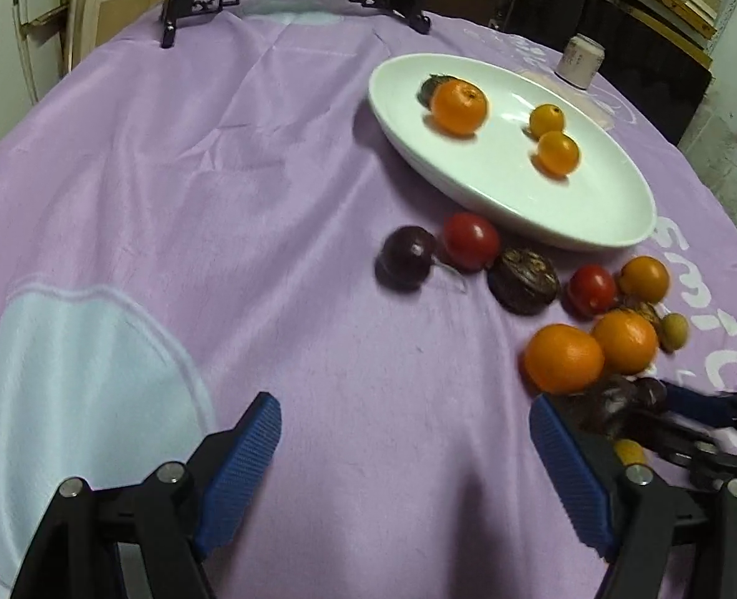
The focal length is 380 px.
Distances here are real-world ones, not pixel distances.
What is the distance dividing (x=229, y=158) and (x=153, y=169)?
0.05 m

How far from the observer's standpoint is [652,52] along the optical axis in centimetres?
92.0

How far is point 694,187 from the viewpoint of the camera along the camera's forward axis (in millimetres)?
375

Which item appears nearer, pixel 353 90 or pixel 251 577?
pixel 251 577

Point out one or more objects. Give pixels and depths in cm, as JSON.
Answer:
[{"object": "small pale cup", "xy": [582, 62], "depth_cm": 46.4}, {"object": "white oval plate", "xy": [591, 210], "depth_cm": 26.2}, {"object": "tangerine", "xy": [458, 107], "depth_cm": 25.2}]

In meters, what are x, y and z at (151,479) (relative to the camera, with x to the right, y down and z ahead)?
(-0.050, 0.040, 0.070)

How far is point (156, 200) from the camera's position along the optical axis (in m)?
0.19

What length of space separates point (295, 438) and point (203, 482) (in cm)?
6.4

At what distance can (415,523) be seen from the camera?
125 millimetres

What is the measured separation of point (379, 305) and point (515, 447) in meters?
0.09

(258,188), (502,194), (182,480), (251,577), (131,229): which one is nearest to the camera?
(182,480)

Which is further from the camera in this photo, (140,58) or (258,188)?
(140,58)

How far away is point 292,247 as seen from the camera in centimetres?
18.5

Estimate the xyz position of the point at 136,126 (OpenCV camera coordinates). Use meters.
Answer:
(-0.175, -0.125, 0.225)

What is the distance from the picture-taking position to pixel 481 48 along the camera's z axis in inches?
18.83

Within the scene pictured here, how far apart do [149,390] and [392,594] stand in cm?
11.8

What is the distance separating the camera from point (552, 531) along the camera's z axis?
127 millimetres

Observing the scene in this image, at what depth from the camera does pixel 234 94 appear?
262mm
